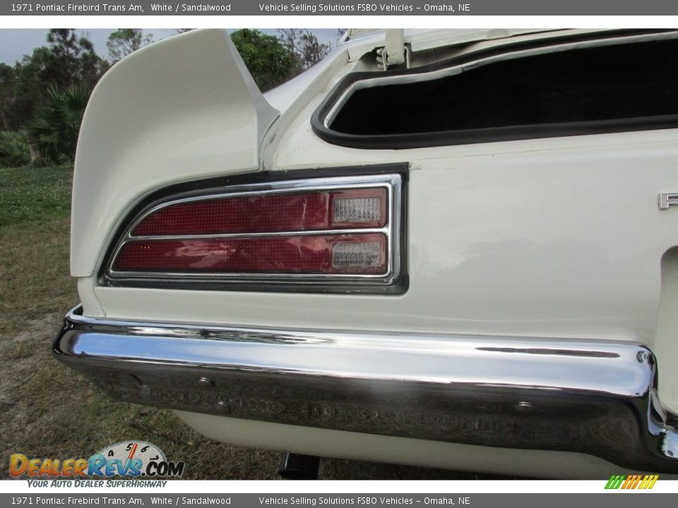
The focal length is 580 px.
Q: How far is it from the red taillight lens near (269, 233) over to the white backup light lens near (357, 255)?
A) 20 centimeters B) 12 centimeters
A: B
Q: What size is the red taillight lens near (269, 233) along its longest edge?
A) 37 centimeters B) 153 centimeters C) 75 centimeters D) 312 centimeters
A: A
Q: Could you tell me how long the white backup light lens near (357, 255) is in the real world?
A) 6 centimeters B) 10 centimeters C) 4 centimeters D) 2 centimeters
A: A
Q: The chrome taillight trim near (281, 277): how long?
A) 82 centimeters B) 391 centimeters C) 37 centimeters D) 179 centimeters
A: C
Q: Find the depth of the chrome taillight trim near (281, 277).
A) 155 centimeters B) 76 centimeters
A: B
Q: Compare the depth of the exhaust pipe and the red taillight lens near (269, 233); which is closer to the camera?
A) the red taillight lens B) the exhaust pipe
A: A
